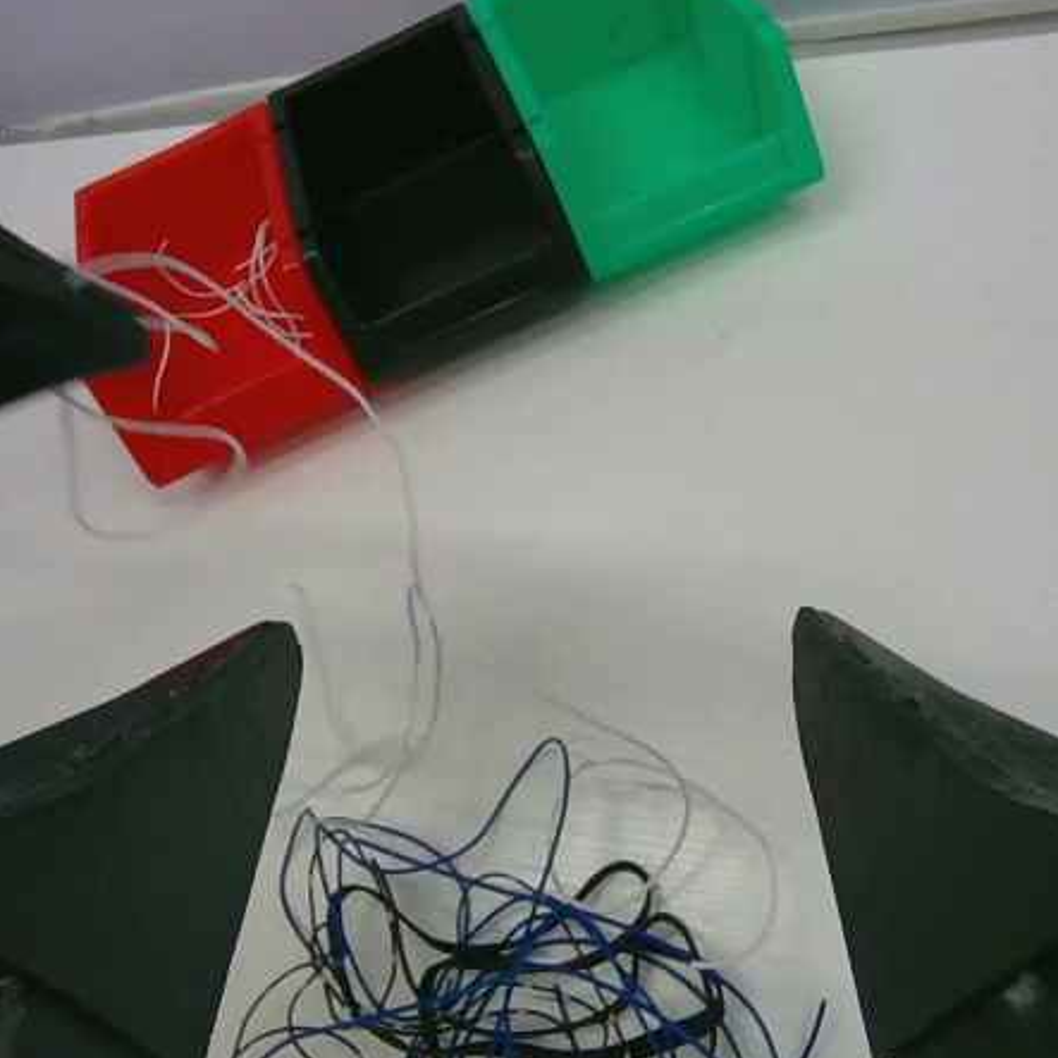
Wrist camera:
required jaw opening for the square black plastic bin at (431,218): 12 centimeters
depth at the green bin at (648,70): 55 centimeters
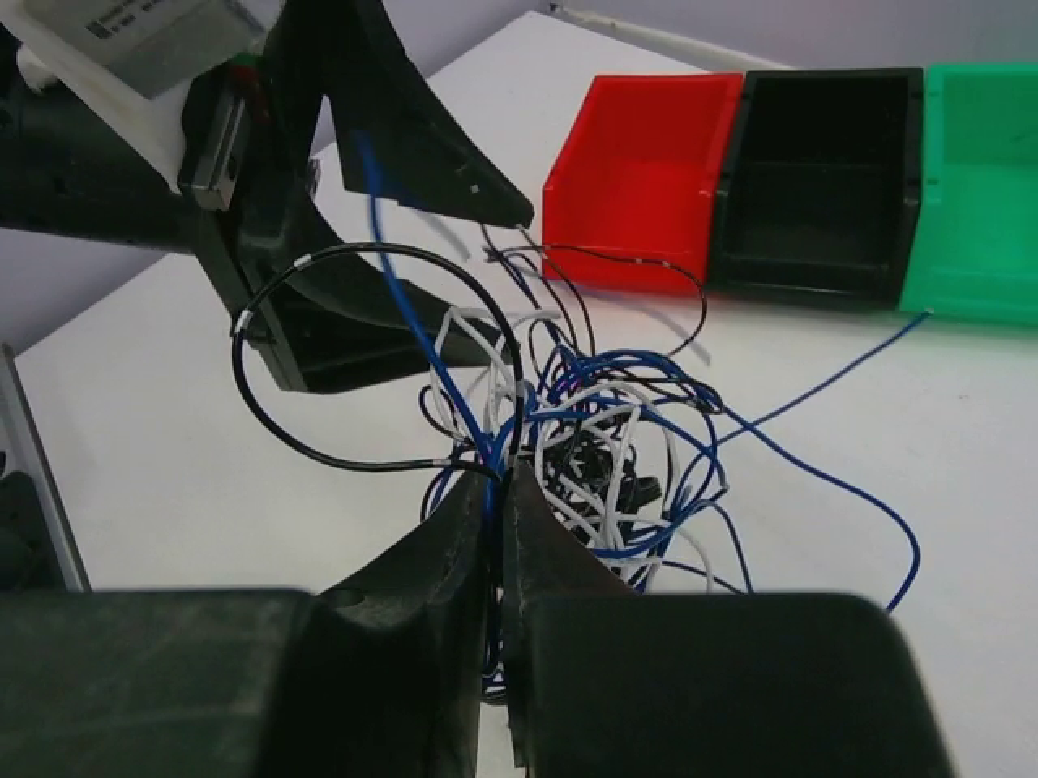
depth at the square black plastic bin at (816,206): 50 centimeters
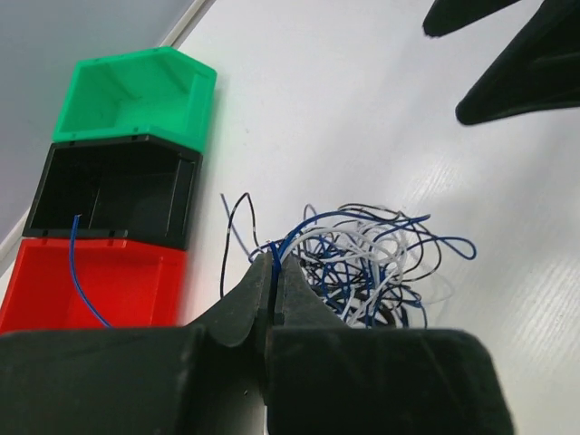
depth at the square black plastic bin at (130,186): 47 centimeters
